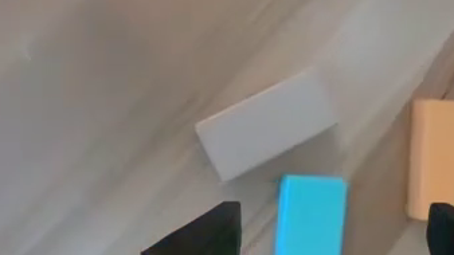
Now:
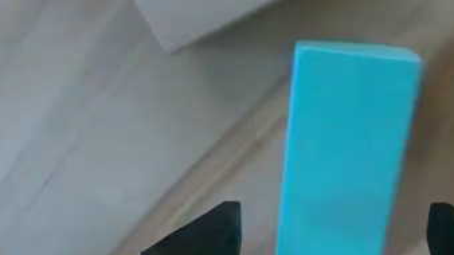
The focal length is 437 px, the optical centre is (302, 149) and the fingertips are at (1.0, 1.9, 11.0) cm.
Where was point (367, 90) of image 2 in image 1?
[327, 196]
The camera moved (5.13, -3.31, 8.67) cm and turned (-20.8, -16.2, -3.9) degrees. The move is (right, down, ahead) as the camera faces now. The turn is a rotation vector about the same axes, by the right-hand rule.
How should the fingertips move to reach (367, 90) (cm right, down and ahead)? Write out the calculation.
Match in image 1: (327, 196)
Lens distortion: small
Without the rotation = (327, 196) rotated by (20.8, 16.2, 3.9) degrees = (463, 38)
Parallax in x = 463 − 367 = 96 px
Pixels from centre = 463 − 302 = 161 px
Depth = (focal length × move right − pixels from centre × move ahead) / parallax = (437 × 5.13 − 161 × 8.67) / 96 = (2241.81 − 1395.87) / 96 = 845.94 / 96 = 8.8 cm
Right of the camera = (x − centre x) × depth / focal length = (367 − 302) × 8.8 / 437 = 1.3 cm
Down from the camera = (y − centre y) × depth / focal length = (90 − 149) × 8.8 / 437 = -1.2 cm
From the fingertips = (right, down, depth) − fingertips = (1.3, -1.2, 8.8) − (1.0, 1.9, 11.0) = (0.3, -3.1, -2.2) cm
Between the fingers? no
